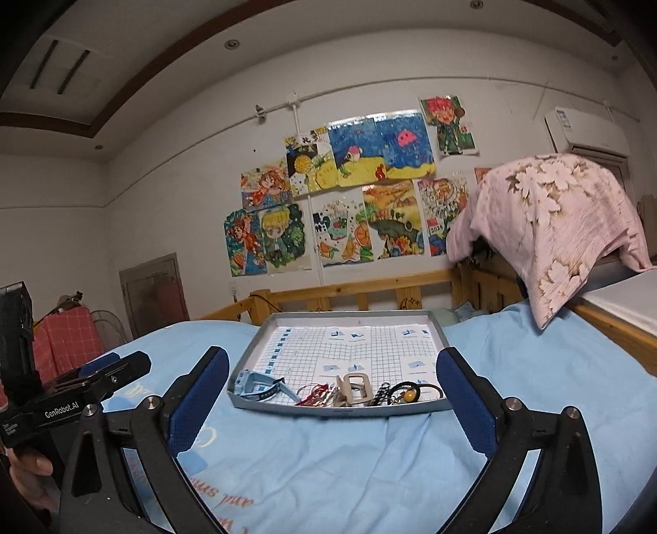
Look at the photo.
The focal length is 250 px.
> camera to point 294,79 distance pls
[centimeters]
116.7 cm
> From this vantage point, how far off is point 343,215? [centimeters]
123.0 cm
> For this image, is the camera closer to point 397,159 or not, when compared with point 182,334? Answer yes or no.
No
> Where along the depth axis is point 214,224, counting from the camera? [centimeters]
141.3 cm
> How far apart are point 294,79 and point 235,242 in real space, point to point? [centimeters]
106.5 cm
